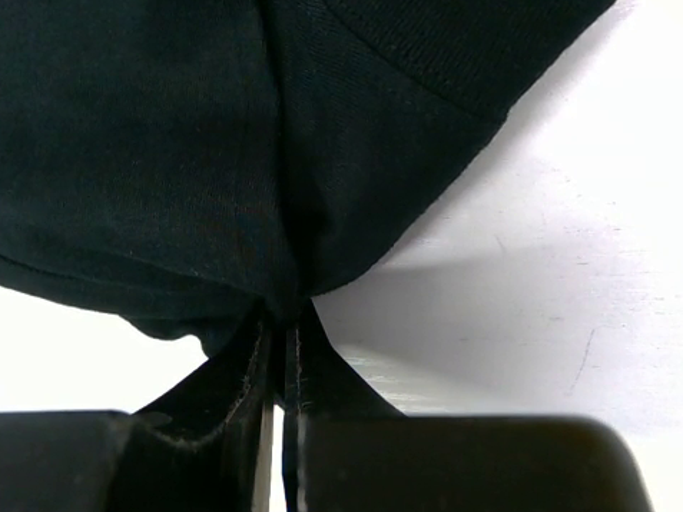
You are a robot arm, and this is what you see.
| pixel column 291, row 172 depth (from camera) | 123 mm |
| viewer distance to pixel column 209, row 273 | 128 mm |
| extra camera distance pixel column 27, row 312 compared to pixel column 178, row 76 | 74 mm |
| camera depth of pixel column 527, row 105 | 114 mm |
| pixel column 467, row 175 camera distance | 123 mm |
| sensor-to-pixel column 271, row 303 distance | 130 mm |
